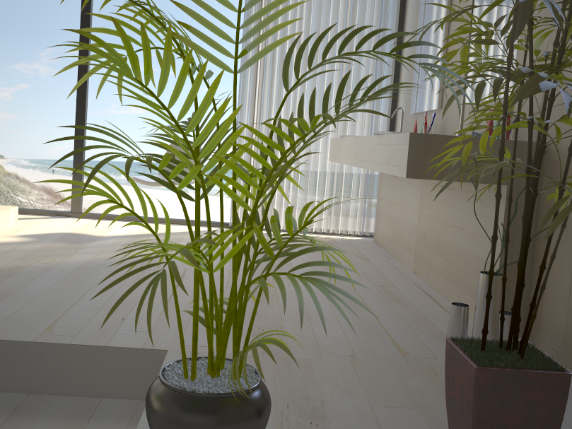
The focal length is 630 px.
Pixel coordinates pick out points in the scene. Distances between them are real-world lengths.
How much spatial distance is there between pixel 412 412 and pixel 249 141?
39.7 inches

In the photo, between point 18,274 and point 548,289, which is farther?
point 18,274

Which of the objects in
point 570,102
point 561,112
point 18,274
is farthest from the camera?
point 18,274

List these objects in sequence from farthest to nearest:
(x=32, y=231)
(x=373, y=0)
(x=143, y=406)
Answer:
(x=373, y=0)
(x=32, y=231)
(x=143, y=406)

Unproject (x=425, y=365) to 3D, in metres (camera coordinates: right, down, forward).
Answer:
(0.46, 0.50, 2.10)

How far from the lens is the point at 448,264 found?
3079 millimetres

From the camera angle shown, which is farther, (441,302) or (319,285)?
(441,302)

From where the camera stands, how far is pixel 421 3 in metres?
4.33

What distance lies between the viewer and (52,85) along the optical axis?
46.2 ft

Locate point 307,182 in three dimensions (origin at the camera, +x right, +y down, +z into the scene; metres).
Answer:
(0.17, -0.25, 4.88)

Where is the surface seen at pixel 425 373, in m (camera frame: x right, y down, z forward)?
(0.44, 0.50, 2.02)

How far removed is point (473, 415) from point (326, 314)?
133 centimetres

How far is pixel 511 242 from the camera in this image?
8.09 feet

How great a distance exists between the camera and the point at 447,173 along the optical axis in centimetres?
242

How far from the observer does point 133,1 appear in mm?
1127

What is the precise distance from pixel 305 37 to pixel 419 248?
207 cm

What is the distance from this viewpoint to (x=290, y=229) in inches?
47.0

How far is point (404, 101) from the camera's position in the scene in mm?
4727

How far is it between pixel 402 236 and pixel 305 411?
2470 mm

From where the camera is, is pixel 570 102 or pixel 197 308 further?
pixel 197 308

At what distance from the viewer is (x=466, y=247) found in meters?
2.85

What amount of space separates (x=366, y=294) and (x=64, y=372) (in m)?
1.52

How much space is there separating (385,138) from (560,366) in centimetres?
164
